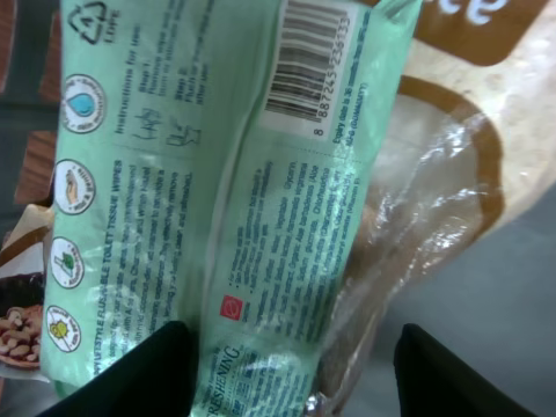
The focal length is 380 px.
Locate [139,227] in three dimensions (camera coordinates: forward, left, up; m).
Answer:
(0.084, 0.030, -0.004)

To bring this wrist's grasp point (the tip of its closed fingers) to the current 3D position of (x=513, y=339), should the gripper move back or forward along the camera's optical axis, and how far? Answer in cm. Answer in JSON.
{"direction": "forward", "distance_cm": 3.5}

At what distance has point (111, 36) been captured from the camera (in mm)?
78

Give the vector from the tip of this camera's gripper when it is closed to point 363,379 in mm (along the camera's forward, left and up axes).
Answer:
(48, -31, -32)

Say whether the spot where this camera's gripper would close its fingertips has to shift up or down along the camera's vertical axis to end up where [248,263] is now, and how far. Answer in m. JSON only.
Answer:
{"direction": "up", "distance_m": 0.022}

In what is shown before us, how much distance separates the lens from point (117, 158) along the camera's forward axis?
82mm

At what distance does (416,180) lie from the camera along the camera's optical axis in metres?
0.10

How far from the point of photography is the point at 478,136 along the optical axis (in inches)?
3.68

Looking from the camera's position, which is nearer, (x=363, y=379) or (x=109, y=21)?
(x=109, y=21)

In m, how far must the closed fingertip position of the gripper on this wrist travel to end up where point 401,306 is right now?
0.06

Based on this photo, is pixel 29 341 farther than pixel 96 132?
Yes

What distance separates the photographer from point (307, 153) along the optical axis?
79mm

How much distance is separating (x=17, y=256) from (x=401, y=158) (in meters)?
0.13

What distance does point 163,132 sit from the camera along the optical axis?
0.08 m

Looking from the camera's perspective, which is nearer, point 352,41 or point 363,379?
point 352,41

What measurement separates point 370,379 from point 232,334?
0.08 metres

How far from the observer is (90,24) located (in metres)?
0.08

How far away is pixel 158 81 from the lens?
80 mm

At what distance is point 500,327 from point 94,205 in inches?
5.31

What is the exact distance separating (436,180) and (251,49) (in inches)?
2.24

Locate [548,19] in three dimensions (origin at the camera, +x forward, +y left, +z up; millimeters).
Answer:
(93, -69, 48)

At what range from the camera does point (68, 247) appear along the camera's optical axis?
8.6 cm

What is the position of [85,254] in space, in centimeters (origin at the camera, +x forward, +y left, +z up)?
(8.6, 4.3, -1.0)

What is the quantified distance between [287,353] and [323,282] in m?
0.02
